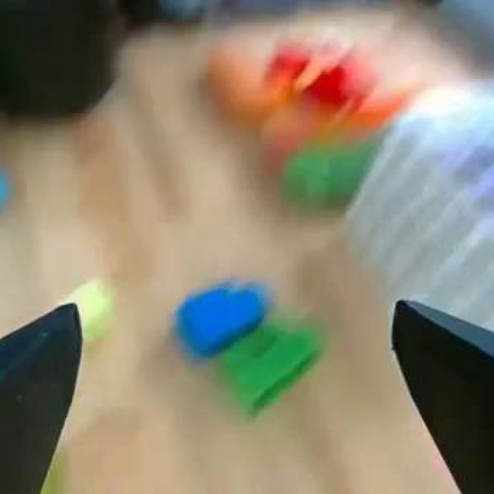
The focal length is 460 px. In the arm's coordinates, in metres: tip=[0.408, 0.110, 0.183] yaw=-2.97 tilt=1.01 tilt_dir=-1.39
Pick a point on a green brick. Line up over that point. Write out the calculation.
Green brick: at (267, 364)
Spot straight below the gripper: (228, 488)
Gap right in the picture ≈ 0.024 m
Gap up in the picture ≈ 0.062 m
Picture right, in the arm's axes = (cos(yaw), sin(yaw)) = (cos(-2.97), sin(-2.97)) = (-0.985, -0.171)
Picture up, in the arm's axes = (-sin(yaw), cos(yaw)) = (0.171, -0.985)
Move = gap right × picture right + gap up × picture up = 0.024 × (-0.985, -0.171) + 0.062 × (0.171, -0.985) = (-0.013, -0.065) m
Target = tip + move = (0.408, 0.110) + (-0.013, -0.065) = (0.395, 0.045) m
Distance to move = √((-0.013)² + (-0.065)²) = 0.066 m
Lined up before the move (within 0.02 m)? 0.066 ≥ 0.02, so no
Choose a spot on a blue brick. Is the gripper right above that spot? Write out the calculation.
Blue brick: at (219, 318)
Spot straight below the gripper: (228, 488)
Gap right in the picture ≈ -0.005 m
Gap up in the picture ≈ 0.093 m
Picture right, in the arm's axes = (cos(yaw), sin(yaw)) = (cos(-2.97), sin(-2.97)) = (-0.985, -0.171)
Picture up, in the arm's axes = (-sin(yaw), cos(yaw)) = (0.171, -0.985)
Move = gap right × picture right + gap up × picture up = -0.005 × (-0.985, -0.171) + 0.093 × (0.171, -0.985) = (0.021, -0.091) m
Target = tip + move = (0.408, 0.110) + (0.021, -0.091) = (0.429, 0.019) m
Distance to move = √(0.021² + (-0.091)²) = 0.093 m
Lined up (within 0.02 m)? 0.093 ≥ 0.02, so no
